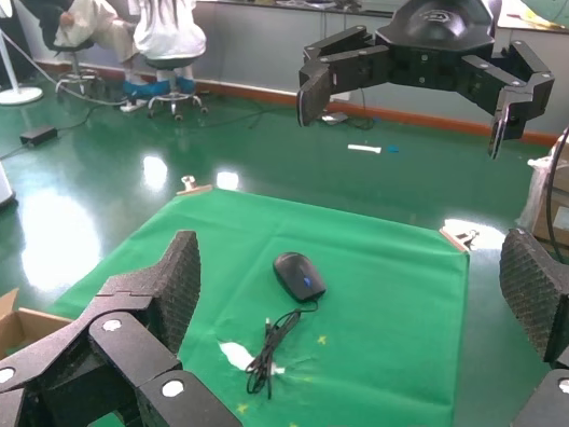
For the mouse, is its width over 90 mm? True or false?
false
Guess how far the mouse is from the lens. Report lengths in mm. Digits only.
748
